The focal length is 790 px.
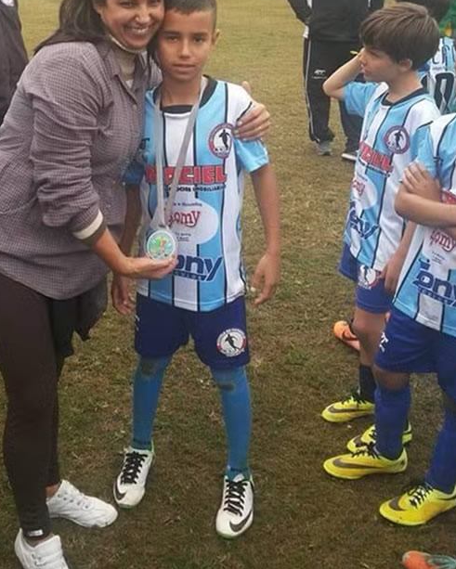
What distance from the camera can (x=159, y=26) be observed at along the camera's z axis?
2344 millimetres

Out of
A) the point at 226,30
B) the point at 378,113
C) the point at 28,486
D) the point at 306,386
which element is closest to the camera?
the point at 28,486

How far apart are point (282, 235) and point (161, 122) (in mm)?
3267

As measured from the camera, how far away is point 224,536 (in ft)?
9.52

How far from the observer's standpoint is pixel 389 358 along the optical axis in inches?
112

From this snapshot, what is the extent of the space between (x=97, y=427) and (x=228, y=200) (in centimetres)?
142

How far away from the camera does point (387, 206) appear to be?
3.06 meters

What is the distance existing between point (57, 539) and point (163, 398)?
3.83ft

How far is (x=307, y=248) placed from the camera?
5.50 meters

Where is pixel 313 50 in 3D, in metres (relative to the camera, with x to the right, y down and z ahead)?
(0.85, -2.32, 7.79)

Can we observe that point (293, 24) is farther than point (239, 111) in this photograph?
Yes

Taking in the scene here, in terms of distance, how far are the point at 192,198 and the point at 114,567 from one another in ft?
4.32

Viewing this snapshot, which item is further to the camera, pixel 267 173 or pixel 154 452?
pixel 154 452

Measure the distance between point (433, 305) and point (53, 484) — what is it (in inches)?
60.5

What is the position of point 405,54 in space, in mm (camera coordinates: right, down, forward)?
(650, -845, 2892)

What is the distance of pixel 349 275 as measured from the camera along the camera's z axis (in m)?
3.50

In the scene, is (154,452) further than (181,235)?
Yes

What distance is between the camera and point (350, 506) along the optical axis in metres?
3.09

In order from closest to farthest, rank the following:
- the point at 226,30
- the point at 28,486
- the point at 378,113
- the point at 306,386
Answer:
the point at 28,486 → the point at 378,113 → the point at 306,386 → the point at 226,30

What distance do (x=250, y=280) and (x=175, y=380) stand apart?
128 centimetres

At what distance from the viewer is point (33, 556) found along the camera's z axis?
2622mm

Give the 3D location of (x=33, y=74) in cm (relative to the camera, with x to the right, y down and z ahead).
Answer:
(-53, -57, 211)

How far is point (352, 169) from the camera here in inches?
290
